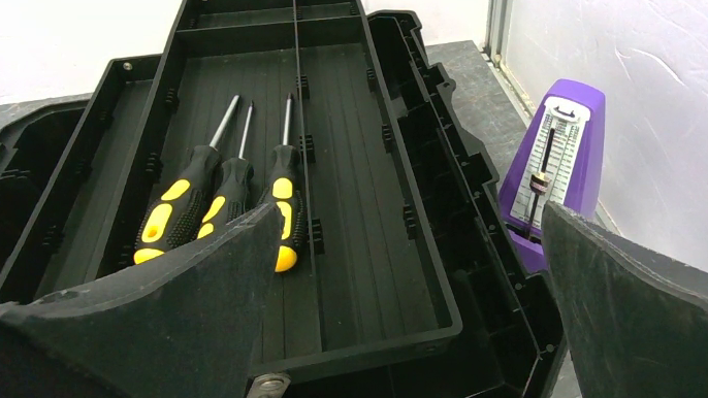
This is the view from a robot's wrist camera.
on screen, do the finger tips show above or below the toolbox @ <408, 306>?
above
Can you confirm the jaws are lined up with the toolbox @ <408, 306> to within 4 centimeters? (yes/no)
no
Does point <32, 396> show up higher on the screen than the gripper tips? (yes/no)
no
